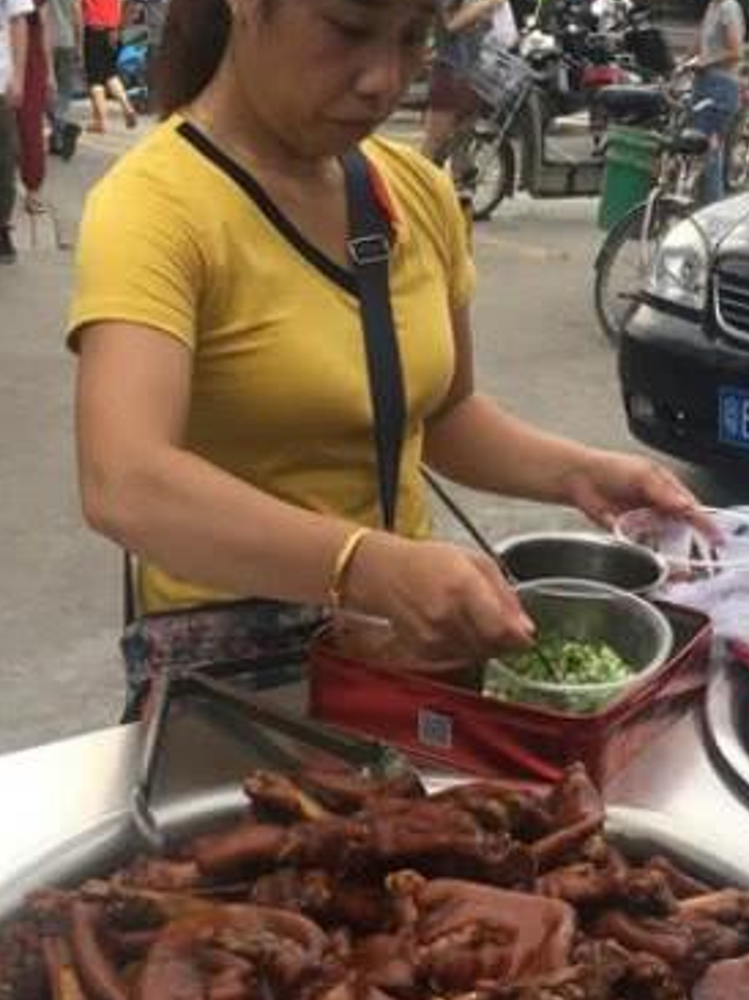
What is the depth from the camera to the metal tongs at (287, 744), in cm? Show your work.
Edge pixels: (136, 833), (400, 756)
Real size across the line of sight ≈ 26.6 cm
Apparent size = √((400 − 136)² + (833 − 756)²) = 275 px
Focal length ≈ 1660 px
Depth = focal length × real size ÷ apparent size = 1660 × 26.6 ÷ 275 = 160.6 cm
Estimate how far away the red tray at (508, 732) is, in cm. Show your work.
Edge pixels: (308, 712), (705, 677)
Real size across the line of sight ≈ 38.2 cm
Apparent size = √((705 − 308)² + (712 − 677)²) = 399 px
Depth = focal length × real size ÷ apparent size = 1660 × 38.2 ÷ 399 = 158.9 cm
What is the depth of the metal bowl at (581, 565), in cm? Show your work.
Edge pixels: (497, 551), (666, 568)
Real size across the line of sight ≈ 19.9 cm
Apparent size = √((666 − 497)² + (568 − 551)²) = 170 px
Depth = focal length × real size ÷ apparent size = 1660 × 19.9 ÷ 170 = 194.3 cm
